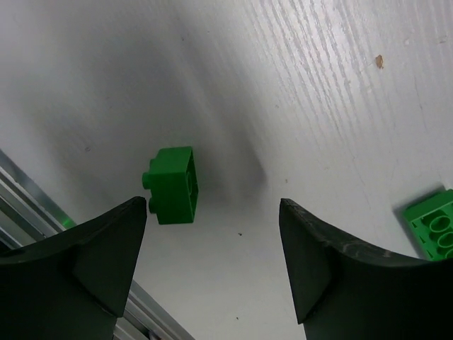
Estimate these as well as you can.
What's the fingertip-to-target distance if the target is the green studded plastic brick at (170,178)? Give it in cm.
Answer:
roughly 2.7cm
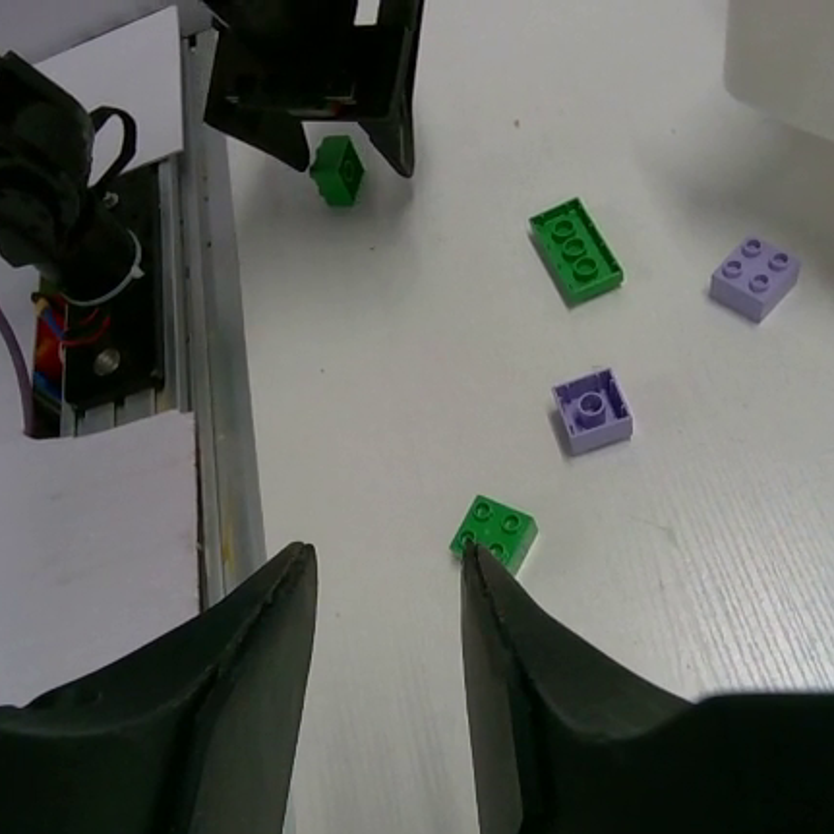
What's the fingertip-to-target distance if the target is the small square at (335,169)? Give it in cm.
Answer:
roughly 40.5cm
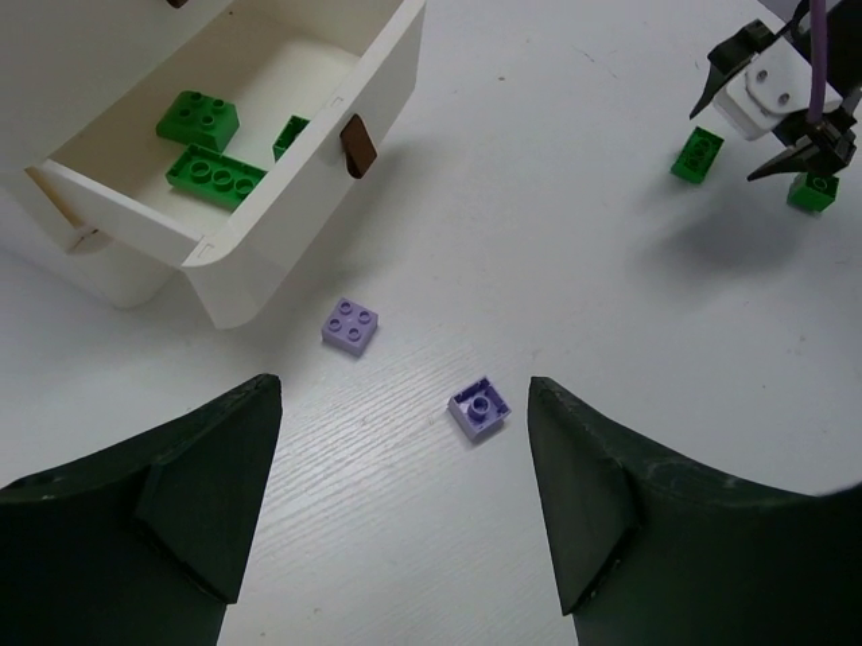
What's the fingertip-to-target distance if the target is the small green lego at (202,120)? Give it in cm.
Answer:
roughly 28.8cm
